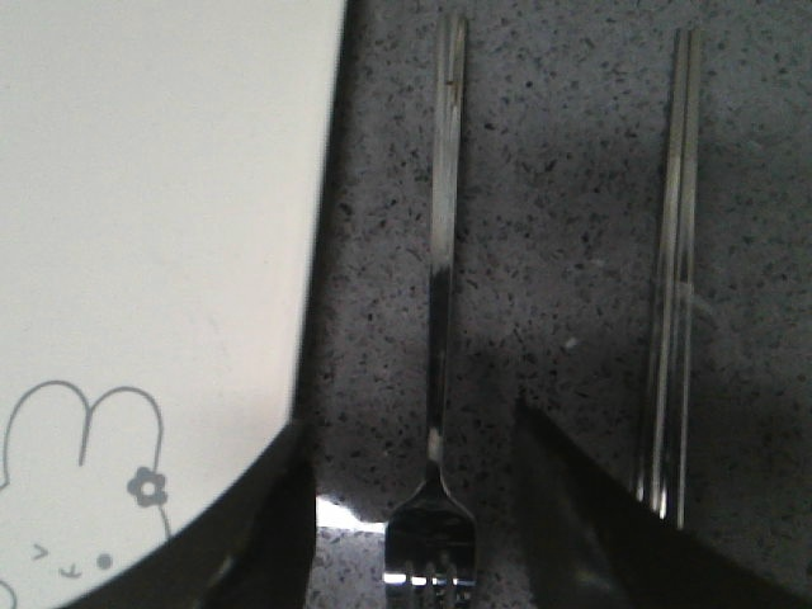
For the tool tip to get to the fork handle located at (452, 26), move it 1.1 cm to the right, 7.9 cm up and 10.9 cm forward.
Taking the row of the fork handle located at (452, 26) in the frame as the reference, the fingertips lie below it.
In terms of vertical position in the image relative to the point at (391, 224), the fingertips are further down.
